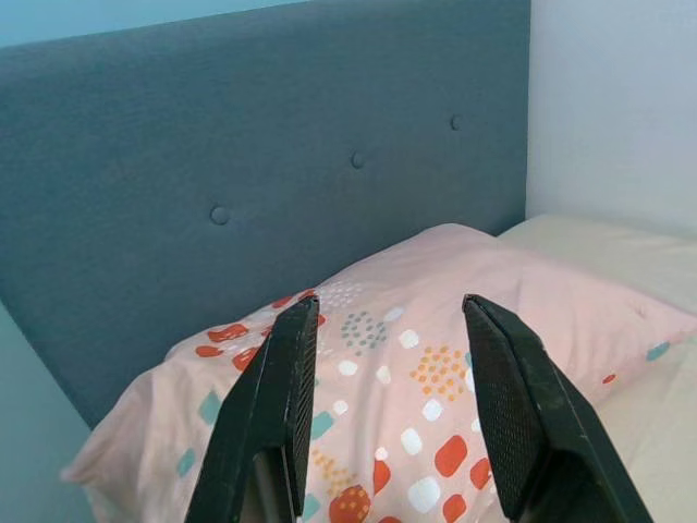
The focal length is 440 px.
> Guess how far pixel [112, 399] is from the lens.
503 mm
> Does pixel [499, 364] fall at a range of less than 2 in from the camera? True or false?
false
